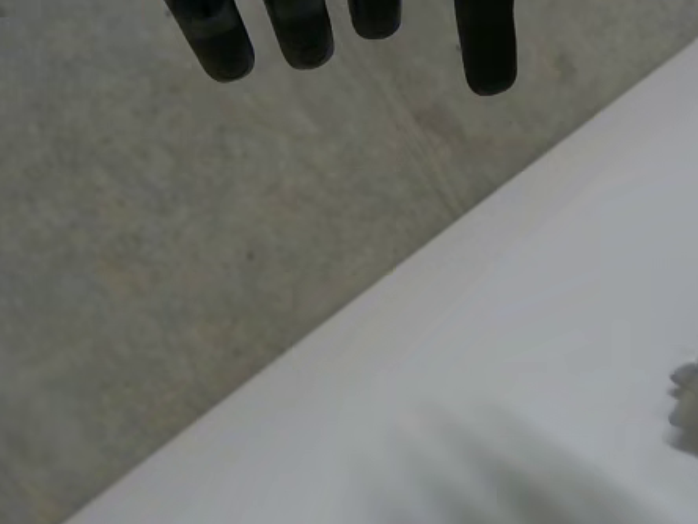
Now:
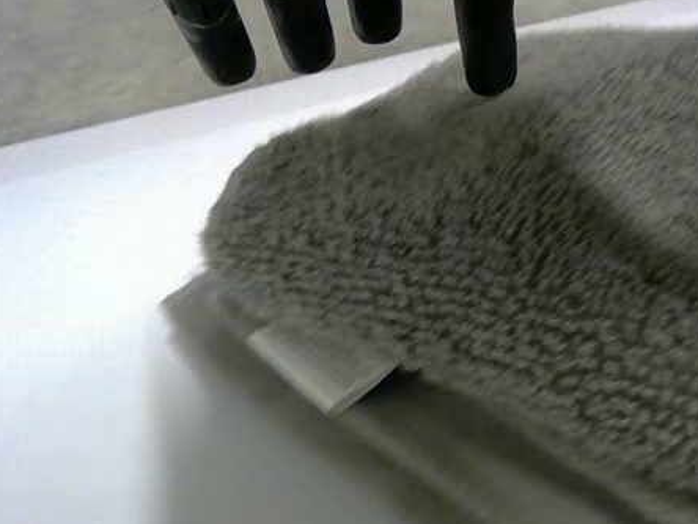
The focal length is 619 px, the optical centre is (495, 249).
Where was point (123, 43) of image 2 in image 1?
[350, 227]
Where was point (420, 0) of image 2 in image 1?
[557, 92]
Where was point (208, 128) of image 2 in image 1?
[455, 272]
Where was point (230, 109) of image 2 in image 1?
[454, 248]
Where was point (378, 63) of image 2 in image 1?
[545, 160]
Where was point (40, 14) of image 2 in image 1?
[289, 231]
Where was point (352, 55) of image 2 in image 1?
[520, 162]
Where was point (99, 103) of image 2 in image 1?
[347, 283]
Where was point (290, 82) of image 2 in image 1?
[481, 206]
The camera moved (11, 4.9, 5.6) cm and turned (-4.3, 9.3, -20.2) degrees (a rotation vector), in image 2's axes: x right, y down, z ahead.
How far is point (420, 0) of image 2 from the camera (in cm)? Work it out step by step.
In image 1: (557, 92)
Lens distortion: small
With the camera's turn undone = (557, 92) rotated by (4.3, -9.3, 20.2) degrees = (518, 58)
Disparity in x = 518 - 420 = 98 px
Pixels from centre = 518 - 495 = 23 px
Depth = (focal length * move right - pixels from centre * move ahead) / disparity = (619 * 11 - 23 * 5.6) / 98 = (6809 - 128.8) / 98 = 6680.2 / 98 = 68.2 cm
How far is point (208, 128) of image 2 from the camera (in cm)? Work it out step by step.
In image 1: (455, 272)
Lens distortion: small
With the camera's turn undone = (455, 272) rotated by (4.3, -9.3, 20.2) degrees = (357, 193)
Disparity in x = 357 - 208 = 149 px
Pixels from centre = 357 - 495 = -138 px
Depth = (focal length * move right - pixels from centre * move ahead) / disparity = (619 * 11 - (-138) * 5.6) / 149 = (6809 - (-772.8)) / 149 = 7581.8 / 149 = 50.9 cm
